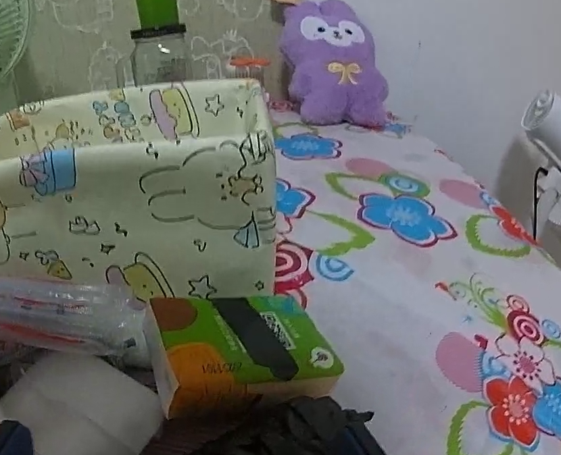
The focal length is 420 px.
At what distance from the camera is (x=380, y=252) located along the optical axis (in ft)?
0.909

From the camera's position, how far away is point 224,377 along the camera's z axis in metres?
0.136

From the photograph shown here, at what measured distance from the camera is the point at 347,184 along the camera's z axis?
0.372 m

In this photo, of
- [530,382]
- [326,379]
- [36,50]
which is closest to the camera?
[326,379]

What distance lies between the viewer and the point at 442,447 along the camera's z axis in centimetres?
15.1

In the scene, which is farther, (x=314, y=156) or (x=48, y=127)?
(x=314, y=156)

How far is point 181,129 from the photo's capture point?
0.300 metres

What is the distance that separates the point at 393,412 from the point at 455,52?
68.5 centimetres

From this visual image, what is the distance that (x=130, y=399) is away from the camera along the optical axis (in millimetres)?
140

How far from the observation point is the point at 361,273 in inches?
10.01

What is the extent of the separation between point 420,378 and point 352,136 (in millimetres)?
369

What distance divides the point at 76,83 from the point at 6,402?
0.607 meters

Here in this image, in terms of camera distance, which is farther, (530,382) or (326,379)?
(530,382)

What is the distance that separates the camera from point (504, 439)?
0.504ft

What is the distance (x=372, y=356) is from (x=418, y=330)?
35 millimetres

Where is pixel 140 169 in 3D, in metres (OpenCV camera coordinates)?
(-0.056, -0.025, 0.163)

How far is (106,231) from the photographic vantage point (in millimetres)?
179

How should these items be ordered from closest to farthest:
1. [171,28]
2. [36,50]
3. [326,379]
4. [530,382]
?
[326,379], [530,382], [171,28], [36,50]

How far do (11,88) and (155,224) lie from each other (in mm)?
483

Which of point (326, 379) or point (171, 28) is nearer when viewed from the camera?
point (326, 379)

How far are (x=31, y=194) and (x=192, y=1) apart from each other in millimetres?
535

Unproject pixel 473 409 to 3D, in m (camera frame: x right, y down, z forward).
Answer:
(0.096, 0.078, 0.169)

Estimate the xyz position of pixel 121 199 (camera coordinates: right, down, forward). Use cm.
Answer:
(-6.8, -1.4, 17.1)
